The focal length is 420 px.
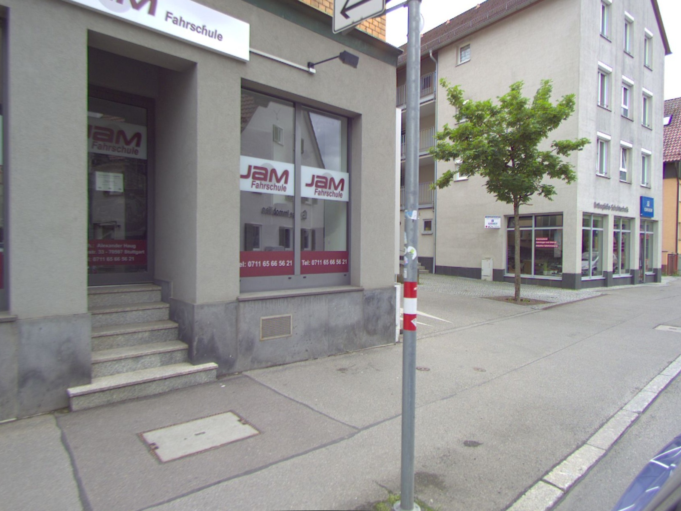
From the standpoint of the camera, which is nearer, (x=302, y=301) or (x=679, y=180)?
(x=302, y=301)

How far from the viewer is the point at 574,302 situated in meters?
11.9

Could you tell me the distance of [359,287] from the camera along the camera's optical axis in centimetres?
596

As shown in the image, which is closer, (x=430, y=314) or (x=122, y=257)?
(x=122, y=257)

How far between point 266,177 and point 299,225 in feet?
2.39

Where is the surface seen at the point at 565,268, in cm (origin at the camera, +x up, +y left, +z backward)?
(-48, -855, -1643)

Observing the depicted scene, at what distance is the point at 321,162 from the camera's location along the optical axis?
7064 mm

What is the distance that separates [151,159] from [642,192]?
21.8 meters

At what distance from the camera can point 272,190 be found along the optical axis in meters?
5.25

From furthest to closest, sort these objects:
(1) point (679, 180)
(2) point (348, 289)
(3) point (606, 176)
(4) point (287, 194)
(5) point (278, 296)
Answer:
(1) point (679, 180) → (3) point (606, 176) → (2) point (348, 289) → (4) point (287, 194) → (5) point (278, 296)

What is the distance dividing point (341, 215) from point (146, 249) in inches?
108

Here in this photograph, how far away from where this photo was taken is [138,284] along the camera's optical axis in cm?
515

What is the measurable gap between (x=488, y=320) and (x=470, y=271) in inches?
455

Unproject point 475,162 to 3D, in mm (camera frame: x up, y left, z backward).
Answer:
(2613, -3924, -12484)

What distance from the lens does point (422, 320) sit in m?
8.61

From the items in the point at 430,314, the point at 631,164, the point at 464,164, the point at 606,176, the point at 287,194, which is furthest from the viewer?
the point at 631,164

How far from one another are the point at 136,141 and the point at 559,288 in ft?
49.7

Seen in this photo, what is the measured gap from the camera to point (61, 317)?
3.56 meters

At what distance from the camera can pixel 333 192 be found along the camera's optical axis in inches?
236

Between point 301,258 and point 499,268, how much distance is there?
15.2 m

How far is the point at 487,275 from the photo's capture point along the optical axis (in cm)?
1913

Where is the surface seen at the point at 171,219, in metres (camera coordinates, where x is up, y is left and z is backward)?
(0.41, 2.01, -4.95)
